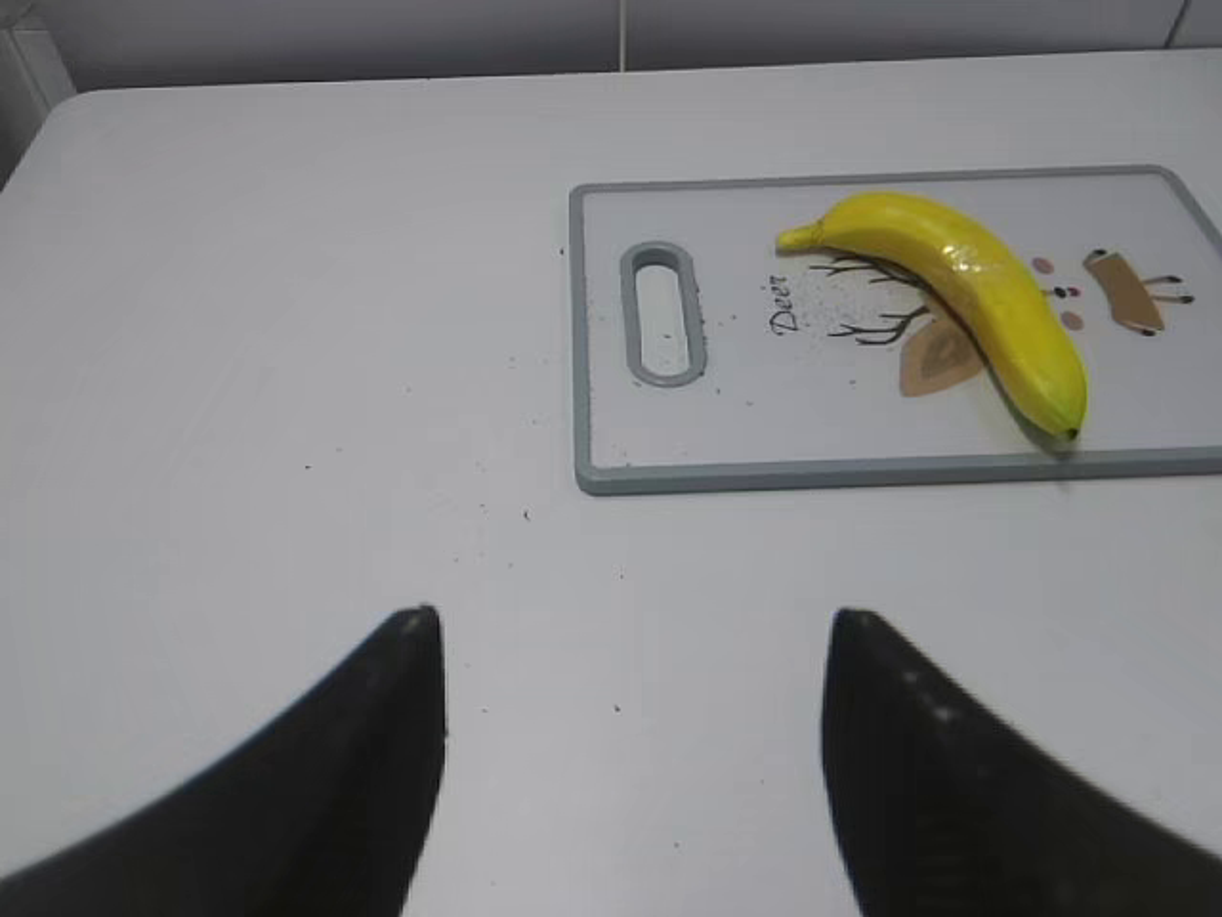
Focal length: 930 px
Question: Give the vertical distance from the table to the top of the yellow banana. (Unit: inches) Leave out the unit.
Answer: 1.5

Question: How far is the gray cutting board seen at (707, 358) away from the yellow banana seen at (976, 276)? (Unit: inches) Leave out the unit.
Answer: 5.4

